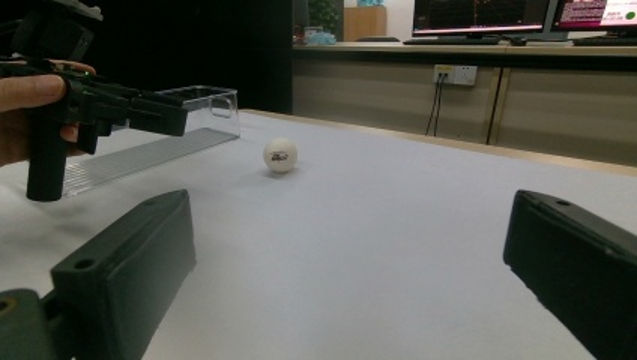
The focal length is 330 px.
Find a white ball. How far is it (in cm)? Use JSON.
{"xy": [280, 152], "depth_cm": 36.6}
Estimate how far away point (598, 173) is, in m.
0.357
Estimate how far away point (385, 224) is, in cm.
28.1
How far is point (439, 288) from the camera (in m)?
0.212
